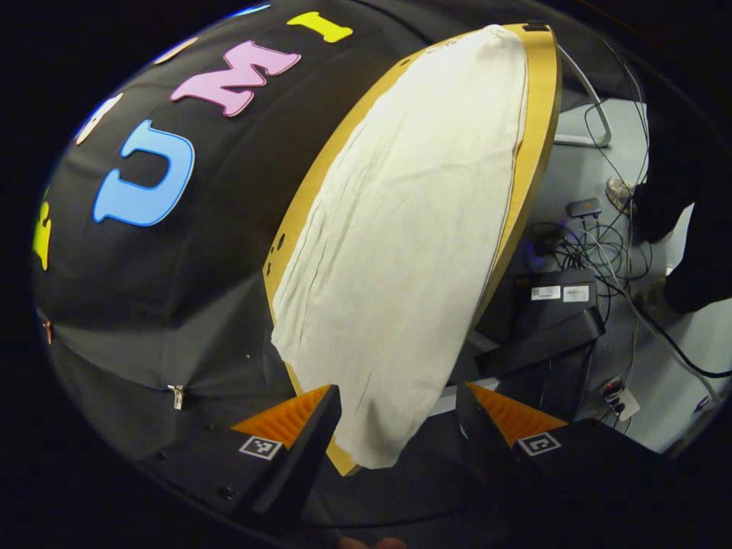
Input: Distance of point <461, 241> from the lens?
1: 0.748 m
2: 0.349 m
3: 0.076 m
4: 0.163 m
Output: 4
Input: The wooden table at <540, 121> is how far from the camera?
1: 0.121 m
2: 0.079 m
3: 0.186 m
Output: 1
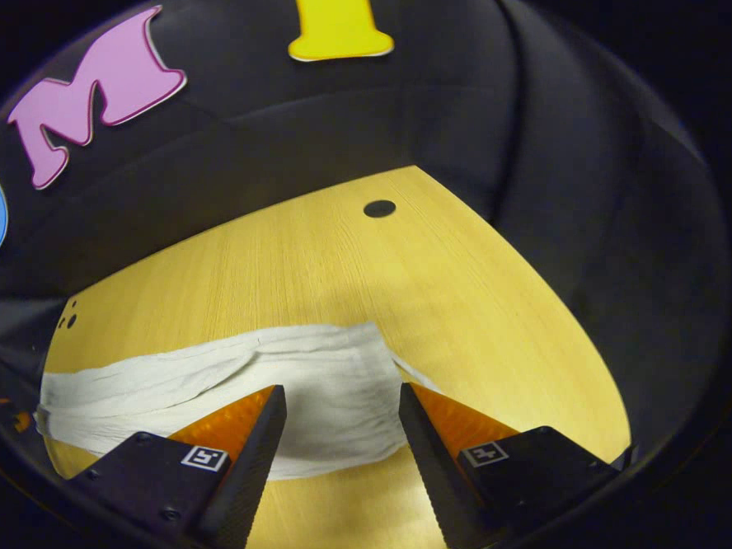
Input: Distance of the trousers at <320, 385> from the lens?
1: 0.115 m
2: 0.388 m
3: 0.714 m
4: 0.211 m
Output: 4
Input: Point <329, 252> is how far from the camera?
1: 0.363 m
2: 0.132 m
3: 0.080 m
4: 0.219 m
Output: 1
